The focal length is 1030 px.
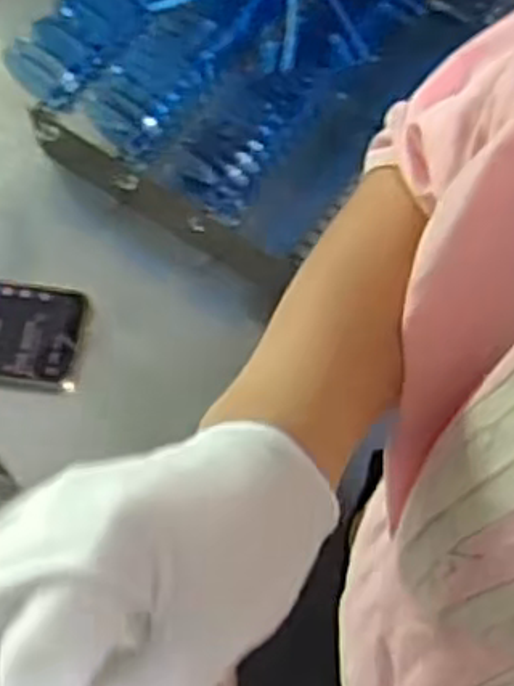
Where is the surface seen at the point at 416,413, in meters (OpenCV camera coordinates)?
(0.064, 0.028, 0.420)

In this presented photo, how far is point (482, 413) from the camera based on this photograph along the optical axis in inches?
14.88

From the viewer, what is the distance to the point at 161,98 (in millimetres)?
718

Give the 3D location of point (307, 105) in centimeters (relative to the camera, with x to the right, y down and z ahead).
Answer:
(3.7, -17.3, 74.6)

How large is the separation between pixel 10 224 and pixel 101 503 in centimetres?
54.0

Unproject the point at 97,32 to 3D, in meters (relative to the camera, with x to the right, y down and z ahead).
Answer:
(-0.115, -0.222, 0.727)

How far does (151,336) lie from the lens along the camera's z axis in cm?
81.9

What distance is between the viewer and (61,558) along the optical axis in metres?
0.281

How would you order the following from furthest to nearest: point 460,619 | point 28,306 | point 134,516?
1. point 28,306
2. point 460,619
3. point 134,516

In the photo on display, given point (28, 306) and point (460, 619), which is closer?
point (460, 619)

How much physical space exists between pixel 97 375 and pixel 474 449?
49.0cm

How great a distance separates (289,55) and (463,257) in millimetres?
368

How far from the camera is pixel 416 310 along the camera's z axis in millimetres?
400

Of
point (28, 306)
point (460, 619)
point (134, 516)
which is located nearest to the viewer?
point (134, 516)

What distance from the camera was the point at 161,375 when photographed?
0.829 m

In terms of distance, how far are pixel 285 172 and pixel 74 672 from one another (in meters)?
0.535

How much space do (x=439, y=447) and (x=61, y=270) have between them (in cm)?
47.3

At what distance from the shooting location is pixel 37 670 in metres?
0.268

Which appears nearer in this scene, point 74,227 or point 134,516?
point 134,516

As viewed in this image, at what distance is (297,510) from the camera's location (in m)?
0.333

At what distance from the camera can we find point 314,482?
343 mm

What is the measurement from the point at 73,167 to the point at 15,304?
0.117 meters
